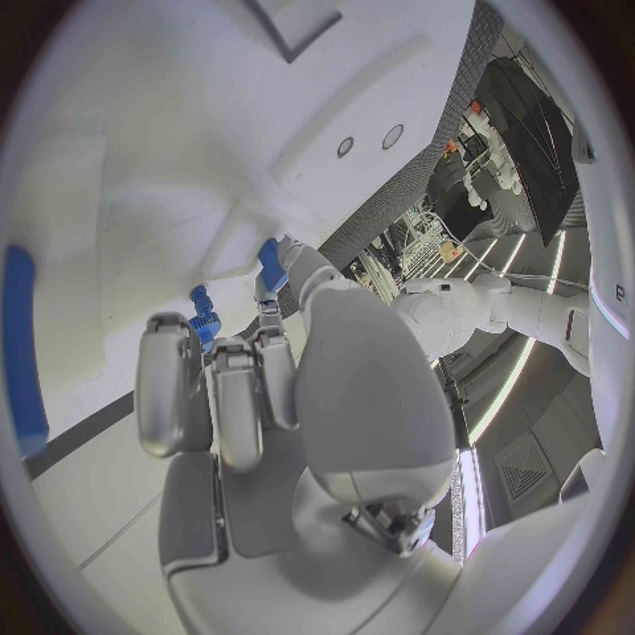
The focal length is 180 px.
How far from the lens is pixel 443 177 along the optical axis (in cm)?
140.2

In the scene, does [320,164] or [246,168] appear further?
[320,164]

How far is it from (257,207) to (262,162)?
26 mm

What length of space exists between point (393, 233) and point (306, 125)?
685 mm

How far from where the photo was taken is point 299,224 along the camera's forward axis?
0.482 feet

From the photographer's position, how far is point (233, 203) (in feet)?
0.276

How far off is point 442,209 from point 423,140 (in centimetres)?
340.3

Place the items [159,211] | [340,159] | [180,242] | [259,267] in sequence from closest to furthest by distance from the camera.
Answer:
1. [159,211]
2. [180,242]
3. [340,159]
4. [259,267]

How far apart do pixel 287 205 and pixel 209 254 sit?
0.195 feet

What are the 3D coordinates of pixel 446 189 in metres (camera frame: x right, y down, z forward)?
(1.460, -1.113, 1.433)

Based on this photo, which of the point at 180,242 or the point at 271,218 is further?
the point at 271,218

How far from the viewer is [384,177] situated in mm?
173

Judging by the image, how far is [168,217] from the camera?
6.0cm

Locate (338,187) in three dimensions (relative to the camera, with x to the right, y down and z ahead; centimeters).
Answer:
(2.2, -8.7, 13.4)

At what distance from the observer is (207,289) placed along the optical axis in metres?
0.132

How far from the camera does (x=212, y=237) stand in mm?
93

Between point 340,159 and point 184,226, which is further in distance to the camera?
point 340,159

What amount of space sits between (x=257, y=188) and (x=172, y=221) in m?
0.047

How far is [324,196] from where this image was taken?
13.5 centimetres

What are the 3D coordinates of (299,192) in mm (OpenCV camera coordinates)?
(-8, -67, 109)

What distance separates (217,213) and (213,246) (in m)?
0.022

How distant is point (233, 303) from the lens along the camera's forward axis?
197mm

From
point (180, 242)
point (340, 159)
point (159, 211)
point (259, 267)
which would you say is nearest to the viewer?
point (159, 211)
